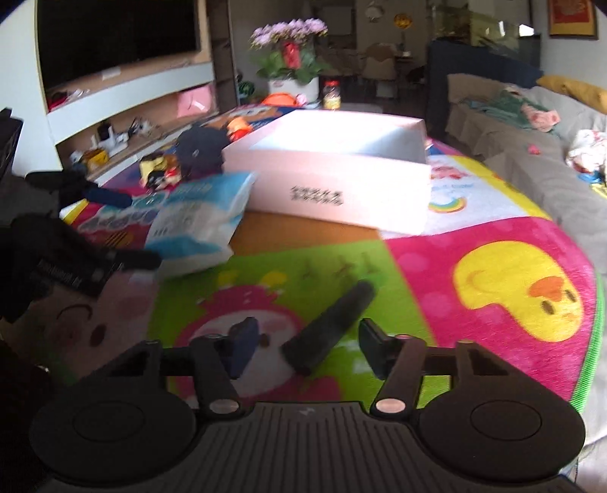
Question: Estimate how far from the lens the spot at column 490, row 182 is. Measure in centimetres. Format: JSON
Answer: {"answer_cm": 31.7}

Question: How much farther from the viewer is the TV shelf at column 125, row 95 than the sofa at column 532, row 151? Measure in centimetres. Format: JSON
Answer: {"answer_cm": 66.1}

Question: Please give distance of the flower pot at column 292, row 61 from the jar at column 332, row 95. Measure in centimetres. Format: JSON
Answer: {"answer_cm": 26.3}

Question: Give the depth of the flower pot at column 292, row 61 relative to the camera. Measure in centimetres. Format: JSON
Answer: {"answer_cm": 112.3}

